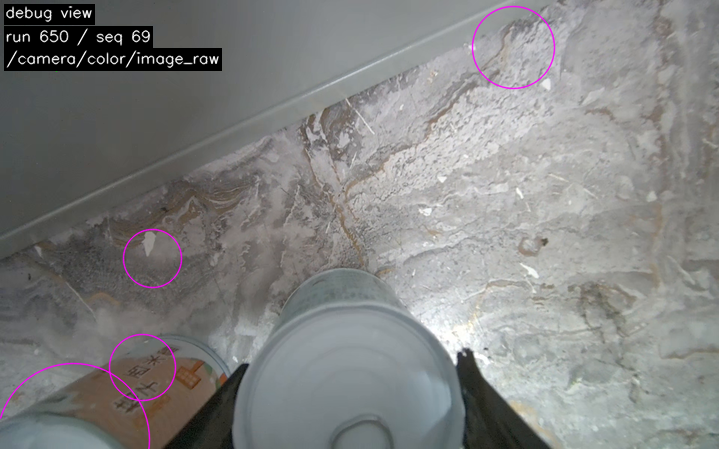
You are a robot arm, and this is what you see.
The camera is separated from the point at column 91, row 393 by 9.3cm.
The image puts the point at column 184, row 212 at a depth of 14.1cm.
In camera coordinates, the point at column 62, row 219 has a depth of 13.8cm.
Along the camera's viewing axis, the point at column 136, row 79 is 13.6cm out.
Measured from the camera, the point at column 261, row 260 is 14.3cm away.
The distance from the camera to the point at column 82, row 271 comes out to 14.2cm.
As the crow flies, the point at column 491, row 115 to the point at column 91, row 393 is 21.6cm.
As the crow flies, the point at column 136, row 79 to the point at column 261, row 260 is 11.3cm.
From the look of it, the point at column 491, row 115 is 14.1cm from the camera.
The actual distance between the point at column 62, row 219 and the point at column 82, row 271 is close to 2.8cm.
